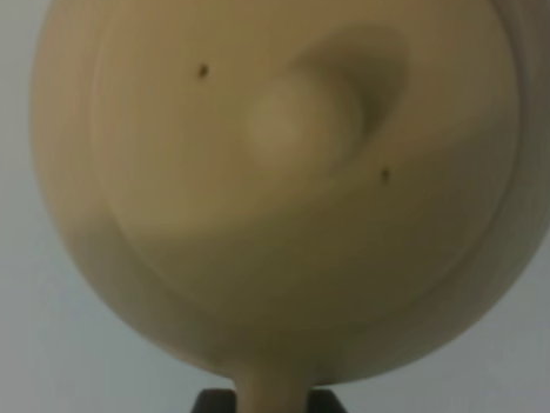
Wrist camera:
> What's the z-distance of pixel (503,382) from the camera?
Around 28.1 centimeters.
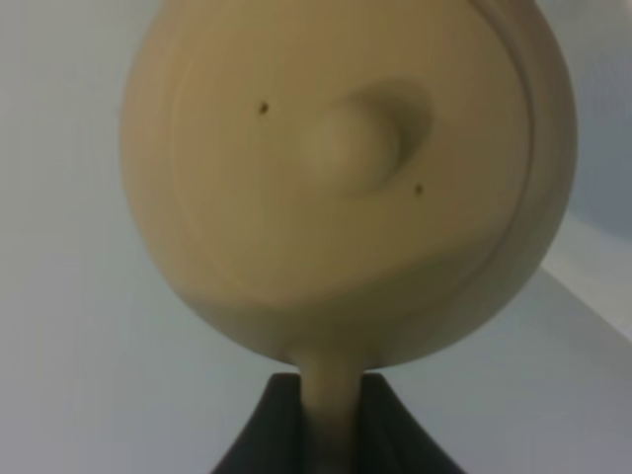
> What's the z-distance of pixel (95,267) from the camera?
Around 29.6 centimeters.
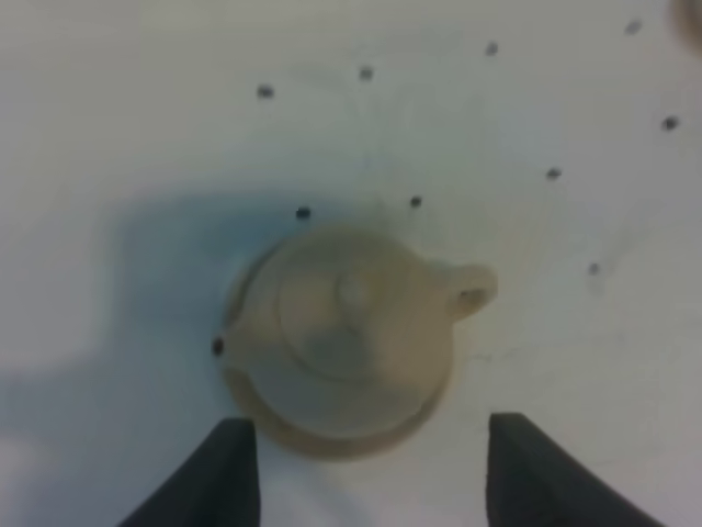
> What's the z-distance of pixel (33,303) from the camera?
Around 30.8 centimeters.
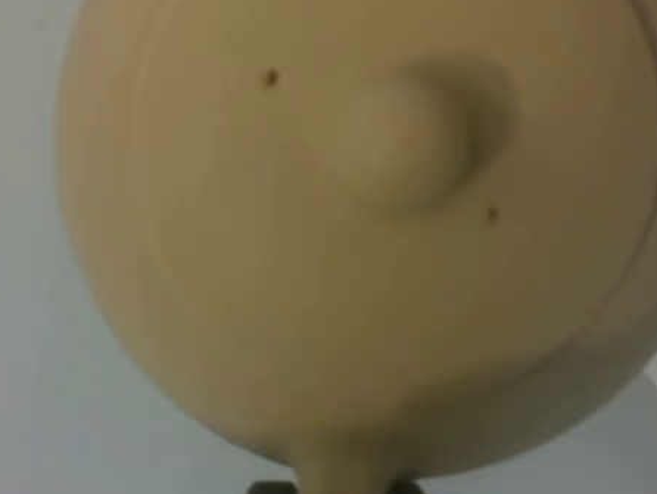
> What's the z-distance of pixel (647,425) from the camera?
Around 27.7 centimeters.
